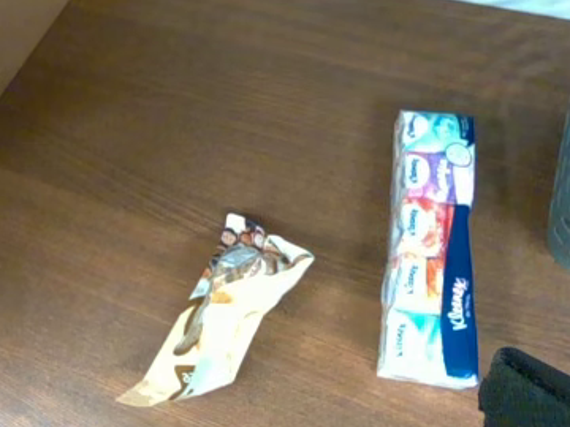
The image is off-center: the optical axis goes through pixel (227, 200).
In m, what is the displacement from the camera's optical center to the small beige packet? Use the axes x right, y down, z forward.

(-0.009, 0.100, 0.472)

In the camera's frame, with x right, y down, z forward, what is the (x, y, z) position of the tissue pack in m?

(0.183, 0.041, 0.461)

